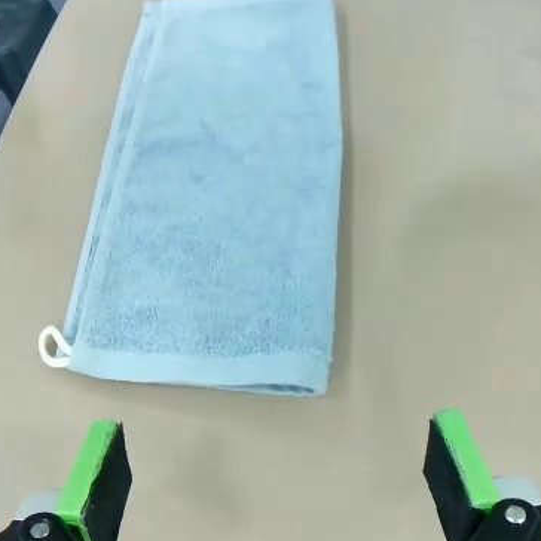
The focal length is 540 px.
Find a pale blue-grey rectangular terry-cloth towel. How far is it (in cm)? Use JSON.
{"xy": [204, 287], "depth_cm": 34.3}
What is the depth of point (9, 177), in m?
0.385
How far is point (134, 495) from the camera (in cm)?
29.6
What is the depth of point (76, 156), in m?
0.390
